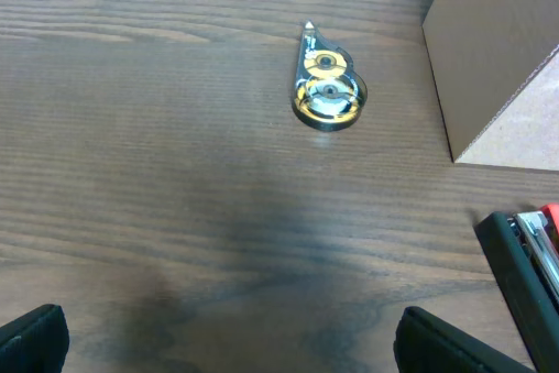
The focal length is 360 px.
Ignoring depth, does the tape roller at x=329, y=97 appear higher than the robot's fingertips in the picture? Yes.
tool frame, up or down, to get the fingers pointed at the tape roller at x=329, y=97 Up.
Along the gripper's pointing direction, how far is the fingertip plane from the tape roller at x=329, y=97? Roughly 16.2 cm.
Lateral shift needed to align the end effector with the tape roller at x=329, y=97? 6.4 cm right.
